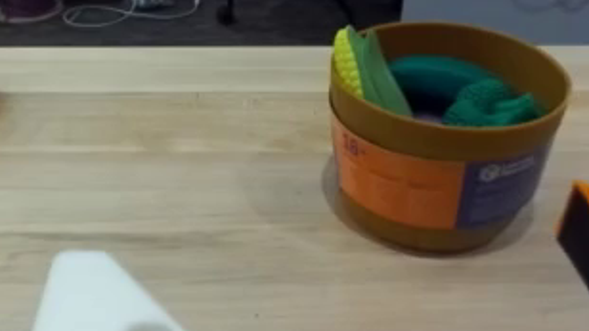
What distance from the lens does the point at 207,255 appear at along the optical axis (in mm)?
427

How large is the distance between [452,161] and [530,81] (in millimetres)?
108

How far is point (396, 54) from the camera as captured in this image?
0.481 metres

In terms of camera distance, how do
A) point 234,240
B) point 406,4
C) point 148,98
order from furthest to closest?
1. point 406,4
2. point 148,98
3. point 234,240

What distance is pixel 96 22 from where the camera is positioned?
285.7cm

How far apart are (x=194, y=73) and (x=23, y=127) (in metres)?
0.158

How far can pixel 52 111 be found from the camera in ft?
1.828

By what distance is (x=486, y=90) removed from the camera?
1.417 ft

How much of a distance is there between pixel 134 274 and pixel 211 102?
208 mm

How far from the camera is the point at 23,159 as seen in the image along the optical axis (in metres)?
0.503

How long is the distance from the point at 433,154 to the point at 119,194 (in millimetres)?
217

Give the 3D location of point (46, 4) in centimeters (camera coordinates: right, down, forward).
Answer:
(-105.7, -68.5, 290.3)

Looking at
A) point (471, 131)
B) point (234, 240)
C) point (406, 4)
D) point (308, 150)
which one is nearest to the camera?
point (471, 131)

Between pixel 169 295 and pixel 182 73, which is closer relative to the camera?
pixel 169 295

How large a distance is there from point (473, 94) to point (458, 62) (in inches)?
1.90

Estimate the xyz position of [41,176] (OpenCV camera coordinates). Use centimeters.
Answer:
(-18.2, 0.8, 48.6)

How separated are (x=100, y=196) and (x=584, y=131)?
37.3 centimetres

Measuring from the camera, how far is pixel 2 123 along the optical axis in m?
0.541

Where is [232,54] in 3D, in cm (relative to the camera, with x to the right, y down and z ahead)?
(-5.9, -10.4, 65.1)

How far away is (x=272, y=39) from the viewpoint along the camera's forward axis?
2732 millimetres

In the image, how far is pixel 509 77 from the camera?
1.536ft

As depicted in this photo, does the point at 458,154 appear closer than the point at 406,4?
Yes

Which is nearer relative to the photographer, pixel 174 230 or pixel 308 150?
pixel 174 230
